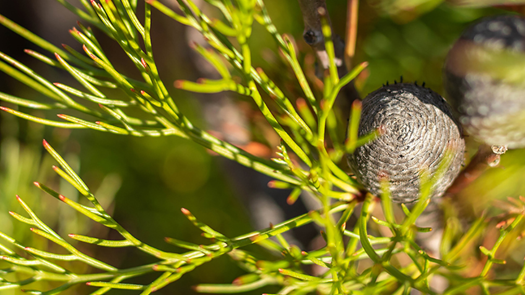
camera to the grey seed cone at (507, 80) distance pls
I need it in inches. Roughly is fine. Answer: 3
